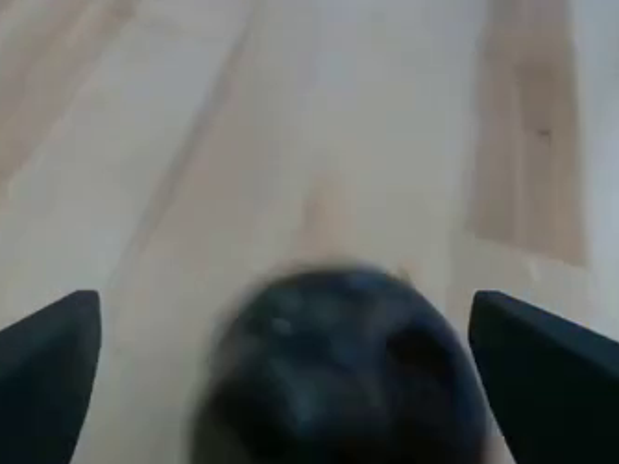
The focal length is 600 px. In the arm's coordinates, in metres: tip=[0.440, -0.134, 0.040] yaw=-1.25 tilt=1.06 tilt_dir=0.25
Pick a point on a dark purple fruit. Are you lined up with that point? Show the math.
Dark purple fruit: pixel (339, 446)
Spot straight below the gripper: (294, 326)
Error right in the picture ≈ 0.008 m
Error up in the picture ≈ -0.021 m
Picture right, in the arm's axes = (cos(yaw), sin(yaw)) = (cos(-1.25), sin(-1.25)) = (0.315, -0.949)
Picture up, in the arm's axes = (-sin(yaw), cos(yaw)) = (0.949, 0.315)
Move = error right × picture right + error up × picture up = 0.008 × (0.315, -0.949) + (-0.021) × (0.949, 0.315) = (-0.017, -0.014) m
New position = tip + move = (0.440, -0.134) + (-0.017, -0.014) = (0.423, -0.148) m
Length of the move = √((-0.017)² + (-0.014)²) = 0.022 m
Lined up (within 0.02 m)? 0.022 ≥ 0.02, so no
